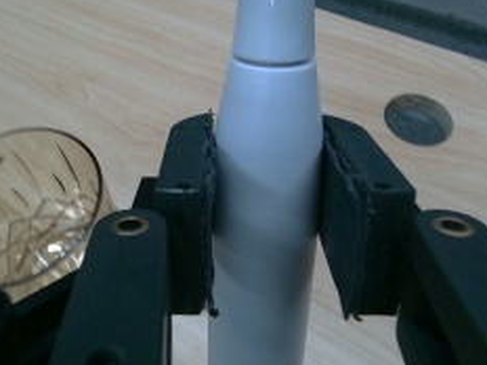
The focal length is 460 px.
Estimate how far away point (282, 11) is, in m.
0.08
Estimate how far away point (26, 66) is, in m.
0.38
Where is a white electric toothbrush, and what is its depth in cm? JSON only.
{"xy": [267, 112], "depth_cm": 8.5}
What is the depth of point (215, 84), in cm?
36.3
